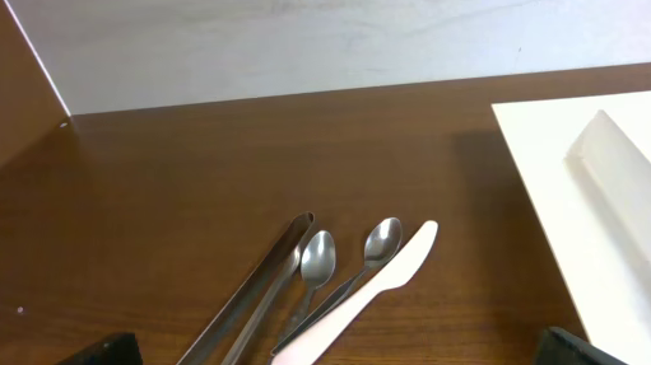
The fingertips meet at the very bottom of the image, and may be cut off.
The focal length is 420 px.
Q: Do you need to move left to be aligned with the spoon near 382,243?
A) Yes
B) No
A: B) No
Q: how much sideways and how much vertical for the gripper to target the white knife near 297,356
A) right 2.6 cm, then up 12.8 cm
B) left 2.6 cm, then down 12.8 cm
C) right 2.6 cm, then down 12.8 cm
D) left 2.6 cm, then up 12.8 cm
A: B) left 2.6 cm, then down 12.8 cm
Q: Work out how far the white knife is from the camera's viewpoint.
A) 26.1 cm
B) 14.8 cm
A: A) 26.1 cm
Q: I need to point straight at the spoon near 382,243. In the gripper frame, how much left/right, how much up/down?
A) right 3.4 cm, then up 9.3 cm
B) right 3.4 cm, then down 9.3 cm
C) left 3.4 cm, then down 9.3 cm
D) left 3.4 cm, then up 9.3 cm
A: B) right 3.4 cm, then down 9.3 cm
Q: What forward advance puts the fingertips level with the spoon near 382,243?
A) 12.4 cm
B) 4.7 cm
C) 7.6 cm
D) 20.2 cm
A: D) 20.2 cm
